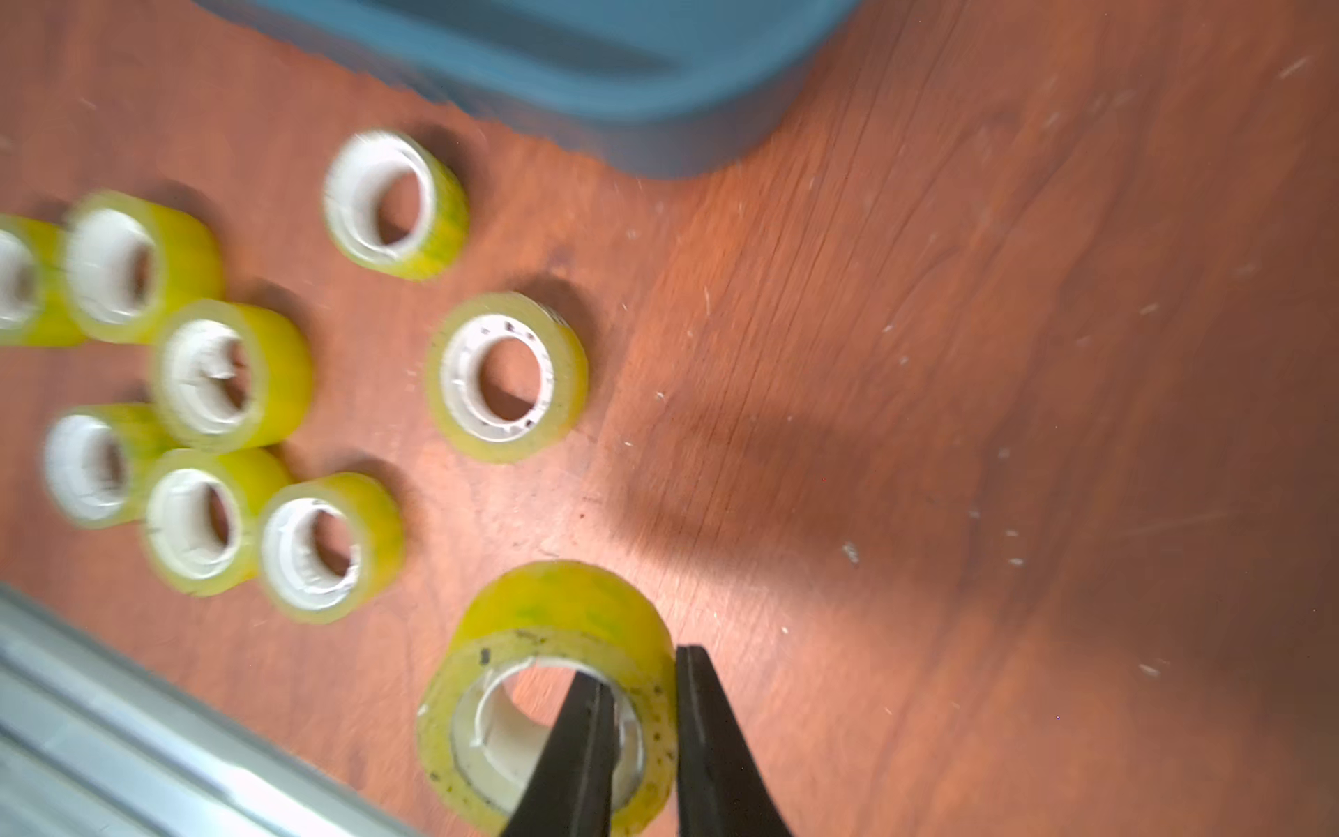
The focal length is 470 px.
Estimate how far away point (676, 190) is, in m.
0.14
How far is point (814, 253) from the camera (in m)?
0.14
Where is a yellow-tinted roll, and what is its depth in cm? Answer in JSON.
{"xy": [220, 425], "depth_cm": 15.9}
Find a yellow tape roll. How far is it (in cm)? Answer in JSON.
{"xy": [379, 155], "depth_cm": 14.6}
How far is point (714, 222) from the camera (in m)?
0.14
